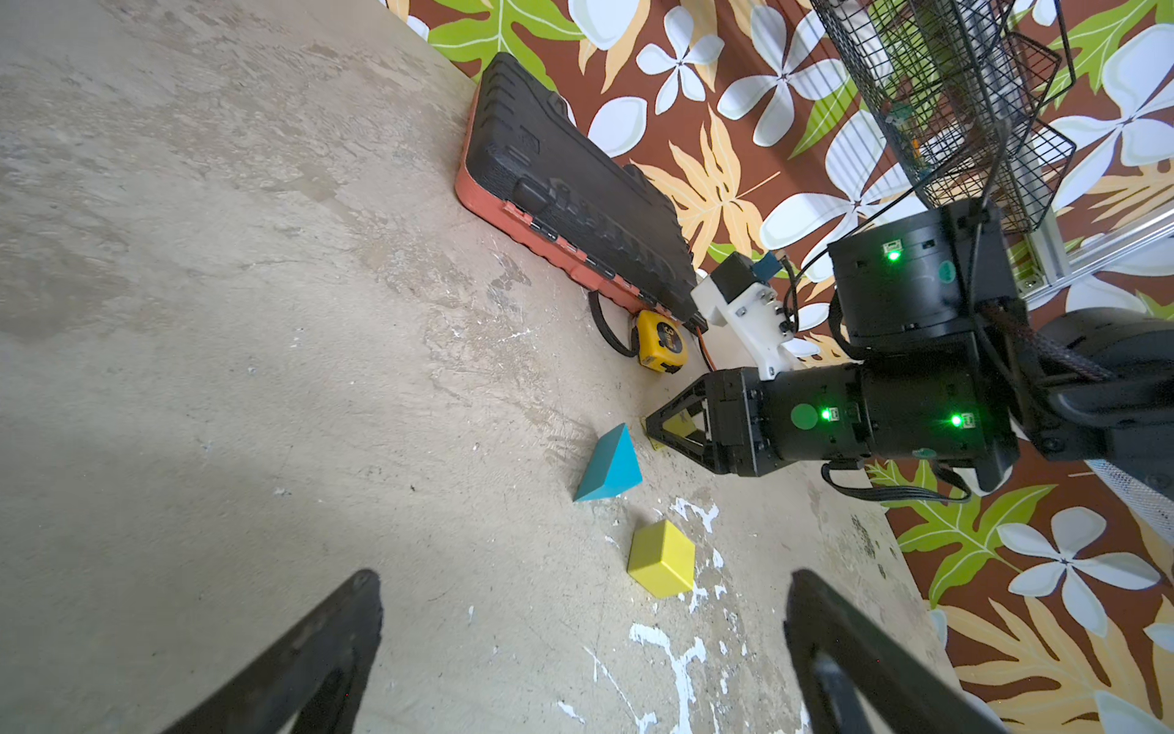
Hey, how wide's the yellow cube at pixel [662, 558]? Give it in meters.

0.043 meters

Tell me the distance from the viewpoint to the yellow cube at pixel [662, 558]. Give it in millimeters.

251 millimeters

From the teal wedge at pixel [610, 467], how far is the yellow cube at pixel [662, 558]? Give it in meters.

0.060 meters

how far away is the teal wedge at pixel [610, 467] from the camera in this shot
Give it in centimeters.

26.2 centimeters

